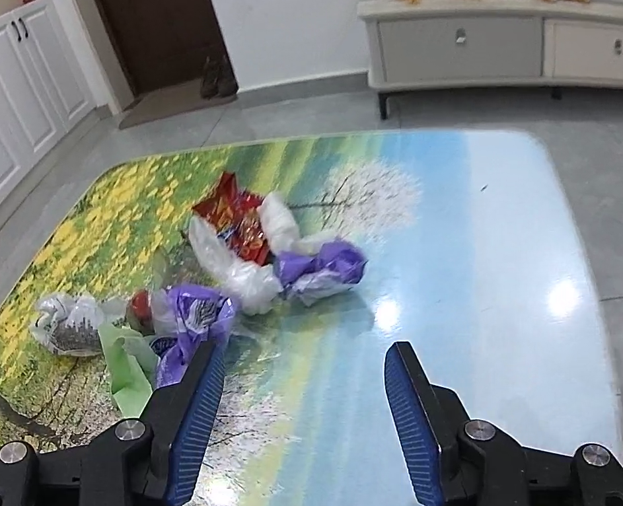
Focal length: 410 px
Query: Is point x=242, y=316 nearer the camera than point x=563, y=356, or is it the reverse?
Result: Pretty sure it's point x=563, y=356.
Query: How distant is point x=291, y=34 from point x=493, y=158? Measure in cm. Roughly is fine.
Result: I'd say 142 centimeters.
Query: Work out how far point x=318, y=497 is from the camera's viewpoint. Measure in cm. Roughly is fine.
Result: Maybe 19 centimeters.
Query: what is distance between point x=242, y=316 and point x=289, y=216
Measure in cm. Roughly is fine.
Result: About 9 centimeters apart.
Query: how far away is point x=563, y=356 from point x=318, y=497
Measure in cm. Roughly is fine.
Result: roughly 17 centimeters
Query: Which of point x=493, y=158 and point x=291, y=34 is the camera farther from?
Result: Point x=291, y=34 is farther.
Query: Quick one: depth of point x=250, y=292? Measure in cm. Roughly is fine.
Result: 27 centimeters or so.
